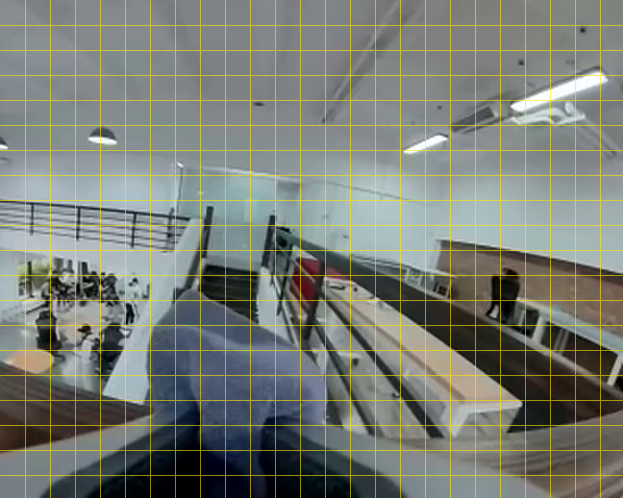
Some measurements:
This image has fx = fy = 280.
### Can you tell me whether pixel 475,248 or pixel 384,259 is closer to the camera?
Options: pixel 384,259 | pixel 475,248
pixel 475,248

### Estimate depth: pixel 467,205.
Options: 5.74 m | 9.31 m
5.74 m

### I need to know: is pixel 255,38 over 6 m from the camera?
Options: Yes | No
No

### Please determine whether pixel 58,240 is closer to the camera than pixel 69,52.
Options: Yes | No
No

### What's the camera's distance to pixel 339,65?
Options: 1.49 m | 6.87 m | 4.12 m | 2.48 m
4.12 m

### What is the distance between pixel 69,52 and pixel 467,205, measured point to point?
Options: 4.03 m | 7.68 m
7.68 m

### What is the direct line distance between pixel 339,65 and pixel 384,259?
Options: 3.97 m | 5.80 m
3.97 m

